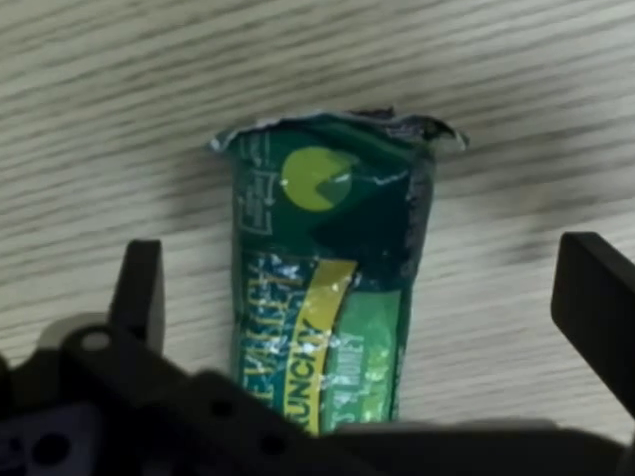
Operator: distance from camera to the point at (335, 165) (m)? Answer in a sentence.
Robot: That's 0.145 m.
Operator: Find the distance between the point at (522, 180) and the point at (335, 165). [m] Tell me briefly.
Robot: Just about 0.053 m.
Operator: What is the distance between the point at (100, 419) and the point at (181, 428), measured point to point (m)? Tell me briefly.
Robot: Looks like 0.026 m.
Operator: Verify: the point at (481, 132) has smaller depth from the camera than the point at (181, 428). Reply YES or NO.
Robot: NO.
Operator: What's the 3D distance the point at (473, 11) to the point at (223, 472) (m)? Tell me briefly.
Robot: Approximately 0.115 m.
